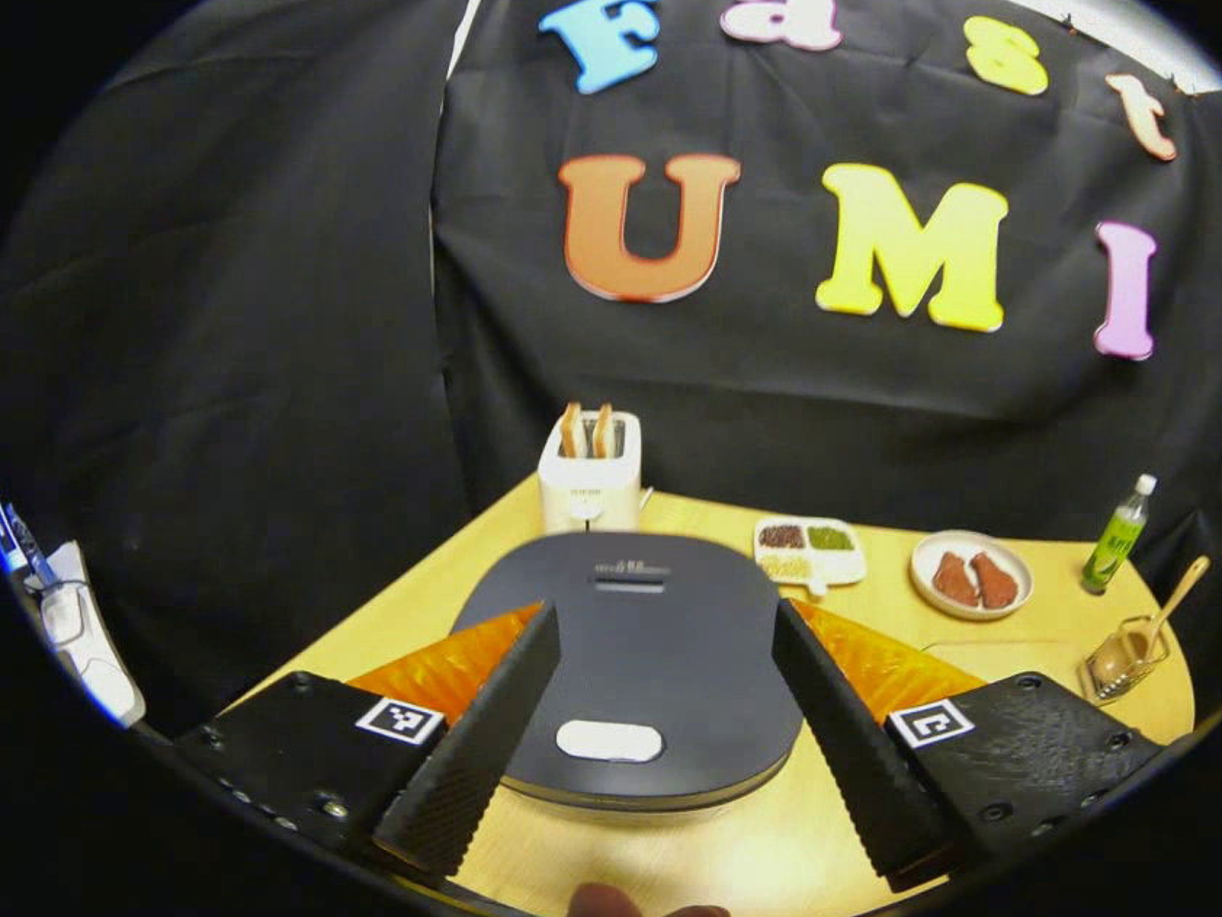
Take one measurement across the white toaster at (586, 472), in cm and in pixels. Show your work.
Physical size ≈ 11.0 cm
Endpoints: (538, 474), (640, 471)
Apparent size = sqrt((640 - 538)^2 + (474 - 471)^2) = 102 px
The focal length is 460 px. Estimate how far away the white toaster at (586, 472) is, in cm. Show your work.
Distance = focal length * physical size / apparent size = 460 * 11.0 / 102 = 49.6 cm
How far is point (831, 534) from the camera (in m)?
0.611
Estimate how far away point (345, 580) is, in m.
0.674
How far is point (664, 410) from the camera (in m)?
0.770
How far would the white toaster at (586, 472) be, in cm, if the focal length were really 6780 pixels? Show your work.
Distance = focal length * physical size / apparent size = 6780 * 11.0 / 102 = 731.2 cm
